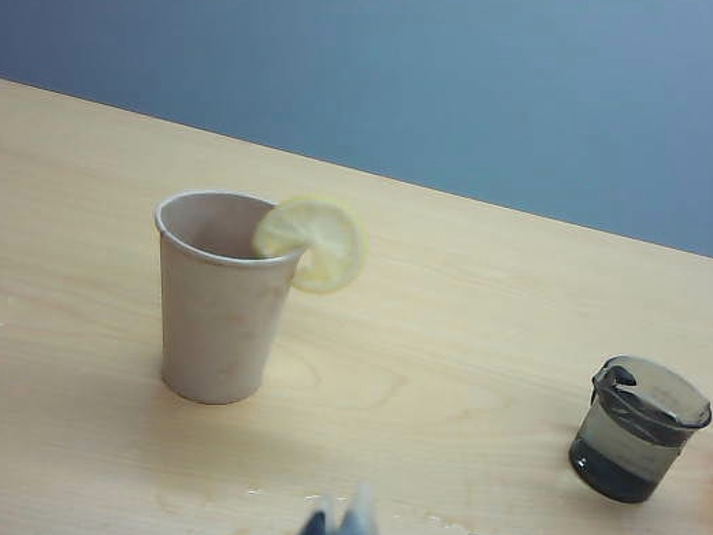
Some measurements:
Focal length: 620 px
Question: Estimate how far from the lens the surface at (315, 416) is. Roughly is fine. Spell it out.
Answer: three hundred thirty-eight millimetres

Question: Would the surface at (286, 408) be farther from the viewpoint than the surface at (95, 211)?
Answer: no

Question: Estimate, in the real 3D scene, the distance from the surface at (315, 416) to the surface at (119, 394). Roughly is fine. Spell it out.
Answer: one hundred millimetres

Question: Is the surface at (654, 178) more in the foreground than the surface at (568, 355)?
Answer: no

